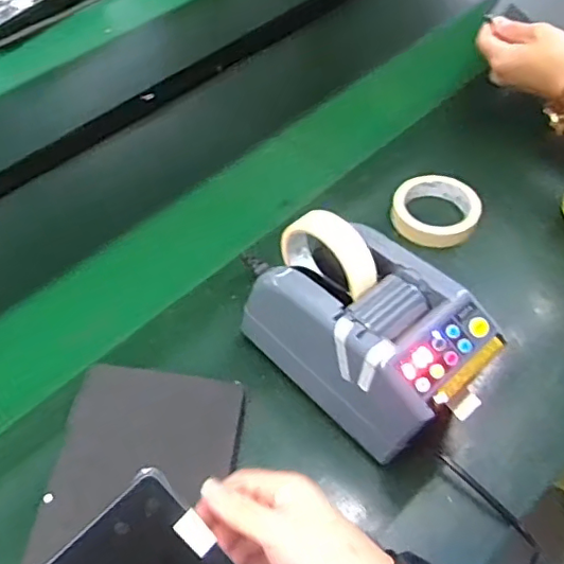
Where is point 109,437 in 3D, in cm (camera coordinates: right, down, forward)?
(-15.6, 14.1, 52.9)

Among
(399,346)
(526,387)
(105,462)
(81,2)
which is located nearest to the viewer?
(399,346)

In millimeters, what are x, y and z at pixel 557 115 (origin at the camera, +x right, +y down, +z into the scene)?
(316, -191, 705)

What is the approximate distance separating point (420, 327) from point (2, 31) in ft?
2.971

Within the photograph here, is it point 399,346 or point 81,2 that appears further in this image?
point 81,2

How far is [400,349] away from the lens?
45.3cm

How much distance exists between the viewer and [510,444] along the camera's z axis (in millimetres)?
538

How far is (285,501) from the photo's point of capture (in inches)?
14.88

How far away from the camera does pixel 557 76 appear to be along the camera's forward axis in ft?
2.300

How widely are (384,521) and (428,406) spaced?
0.138 meters

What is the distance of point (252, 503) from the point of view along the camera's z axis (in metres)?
0.379

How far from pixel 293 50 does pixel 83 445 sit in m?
0.668

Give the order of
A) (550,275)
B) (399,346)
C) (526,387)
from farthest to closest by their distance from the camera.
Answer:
(550,275) → (526,387) → (399,346)

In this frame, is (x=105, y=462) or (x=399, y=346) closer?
(x=399, y=346)

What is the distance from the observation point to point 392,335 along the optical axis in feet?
1.536

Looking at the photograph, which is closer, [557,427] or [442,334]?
[442,334]

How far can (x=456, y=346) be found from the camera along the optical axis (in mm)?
464

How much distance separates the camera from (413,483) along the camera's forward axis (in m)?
0.538

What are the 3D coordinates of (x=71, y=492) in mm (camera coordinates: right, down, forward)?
(-182, 182, 502)

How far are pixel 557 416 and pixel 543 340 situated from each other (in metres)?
0.083

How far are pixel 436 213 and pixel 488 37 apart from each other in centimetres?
22.1

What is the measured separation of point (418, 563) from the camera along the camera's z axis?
36.0 centimetres

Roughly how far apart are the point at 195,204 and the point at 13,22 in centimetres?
55.2
